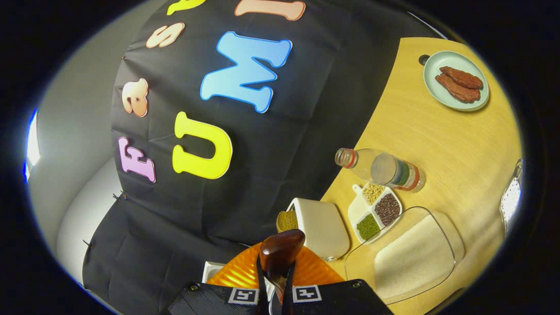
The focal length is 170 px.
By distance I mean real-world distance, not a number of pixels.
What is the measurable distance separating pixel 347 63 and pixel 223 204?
918 millimetres

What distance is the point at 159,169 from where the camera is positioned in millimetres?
737

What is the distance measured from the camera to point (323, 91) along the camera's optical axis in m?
0.559

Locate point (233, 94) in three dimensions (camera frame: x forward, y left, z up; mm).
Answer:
(595, 178, 285)

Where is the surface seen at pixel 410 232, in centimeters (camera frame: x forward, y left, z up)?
(22.3, -26.2, -15.9)

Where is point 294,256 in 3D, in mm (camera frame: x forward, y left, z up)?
(90, -10, -71)

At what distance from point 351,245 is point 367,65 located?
69.6cm

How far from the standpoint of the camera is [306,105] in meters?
0.594

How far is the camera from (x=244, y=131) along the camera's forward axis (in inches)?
26.13

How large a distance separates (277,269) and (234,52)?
71.8 centimetres

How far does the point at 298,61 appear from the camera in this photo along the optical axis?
0.513m

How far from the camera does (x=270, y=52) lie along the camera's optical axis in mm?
506

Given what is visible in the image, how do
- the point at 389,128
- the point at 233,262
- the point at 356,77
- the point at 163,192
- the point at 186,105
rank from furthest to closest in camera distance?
the point at 163,192 → the point at 186,105 → the point at 356,77 → the point at 389,128 → the point at 233,262

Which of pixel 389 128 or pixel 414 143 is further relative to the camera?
pixel 389 128

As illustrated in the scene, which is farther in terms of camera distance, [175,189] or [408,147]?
[175,189]

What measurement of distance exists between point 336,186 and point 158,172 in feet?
2.943

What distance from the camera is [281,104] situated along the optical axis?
601mm

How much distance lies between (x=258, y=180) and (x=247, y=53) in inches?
24.48

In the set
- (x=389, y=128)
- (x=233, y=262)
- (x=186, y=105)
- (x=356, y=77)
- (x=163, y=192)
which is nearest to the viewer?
(x=233, y=262)

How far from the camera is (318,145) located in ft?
2.170

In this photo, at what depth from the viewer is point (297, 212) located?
1.488 feet

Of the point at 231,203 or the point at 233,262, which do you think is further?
the point at 231,203

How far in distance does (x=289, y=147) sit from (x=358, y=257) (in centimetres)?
51.2
